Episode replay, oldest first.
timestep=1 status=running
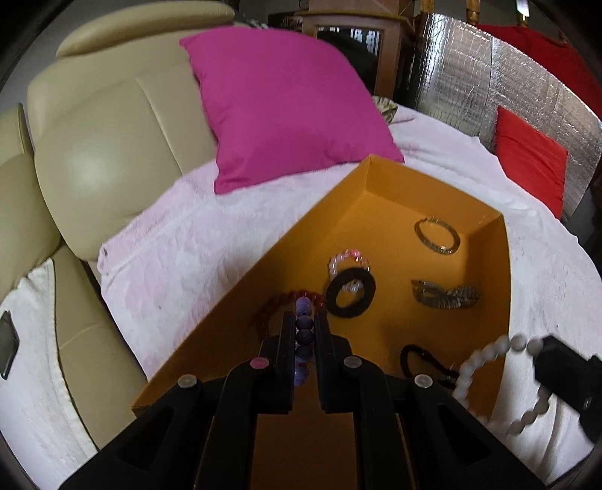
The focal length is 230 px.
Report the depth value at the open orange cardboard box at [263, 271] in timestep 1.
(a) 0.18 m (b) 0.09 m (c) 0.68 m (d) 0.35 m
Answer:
a
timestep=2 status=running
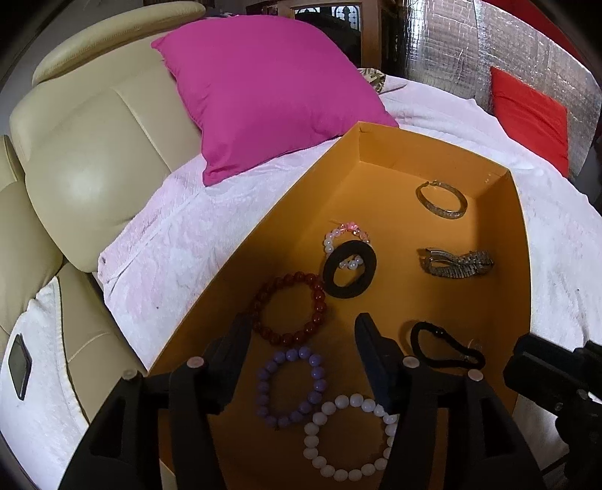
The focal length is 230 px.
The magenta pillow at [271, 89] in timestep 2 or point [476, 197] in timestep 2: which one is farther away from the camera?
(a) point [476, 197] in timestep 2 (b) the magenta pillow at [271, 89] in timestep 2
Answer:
b
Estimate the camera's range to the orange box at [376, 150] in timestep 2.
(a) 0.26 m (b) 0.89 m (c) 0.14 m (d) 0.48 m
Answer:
a
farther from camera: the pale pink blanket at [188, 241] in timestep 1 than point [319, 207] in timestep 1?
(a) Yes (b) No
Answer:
a
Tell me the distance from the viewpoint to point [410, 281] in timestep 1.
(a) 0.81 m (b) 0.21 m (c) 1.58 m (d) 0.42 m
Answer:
b
